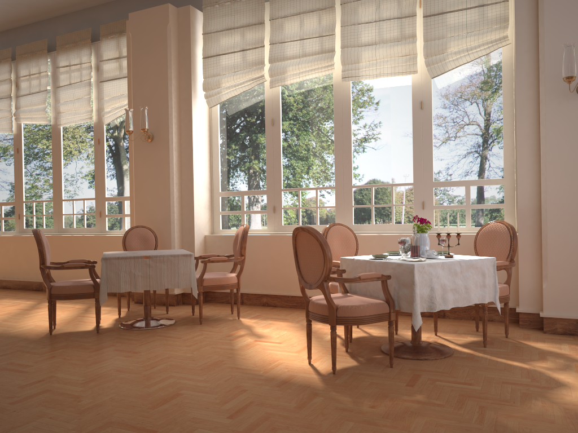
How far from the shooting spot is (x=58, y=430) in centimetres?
235

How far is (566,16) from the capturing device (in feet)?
13.1

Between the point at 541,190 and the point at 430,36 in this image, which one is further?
the point at 430,36

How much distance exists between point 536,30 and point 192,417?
4024 mm

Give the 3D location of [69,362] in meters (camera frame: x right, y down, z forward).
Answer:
(-1.53, 0.98, 3.49)

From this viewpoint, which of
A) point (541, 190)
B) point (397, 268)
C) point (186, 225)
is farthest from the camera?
point (186, 225)

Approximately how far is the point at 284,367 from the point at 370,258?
0.95 meters

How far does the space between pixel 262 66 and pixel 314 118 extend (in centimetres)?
81

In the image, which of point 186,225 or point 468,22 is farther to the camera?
point 186,225

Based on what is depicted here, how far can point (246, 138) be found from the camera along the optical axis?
5.85m

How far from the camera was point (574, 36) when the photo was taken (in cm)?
396

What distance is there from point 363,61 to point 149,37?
255 centimetres

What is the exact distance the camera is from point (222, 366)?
3331 millimetres

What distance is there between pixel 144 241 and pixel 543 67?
424 cm

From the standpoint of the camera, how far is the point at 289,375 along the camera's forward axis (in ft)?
10.2

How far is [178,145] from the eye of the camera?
580 cm

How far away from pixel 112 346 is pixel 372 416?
232 cm

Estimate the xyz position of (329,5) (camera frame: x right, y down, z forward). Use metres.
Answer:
(0.42, -2.25, 5.19)

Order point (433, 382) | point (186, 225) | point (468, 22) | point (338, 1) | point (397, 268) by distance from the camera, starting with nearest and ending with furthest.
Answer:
point (433, 382)
point (397, 268)
point (468, 22)
point (338, 1)
point (186, 225)

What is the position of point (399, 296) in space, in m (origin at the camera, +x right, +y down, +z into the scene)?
(0.71, 0.47, 3.20)

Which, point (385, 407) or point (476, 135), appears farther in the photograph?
point (476, 135)

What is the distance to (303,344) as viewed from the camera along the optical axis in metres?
3.86

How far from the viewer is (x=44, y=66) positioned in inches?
285
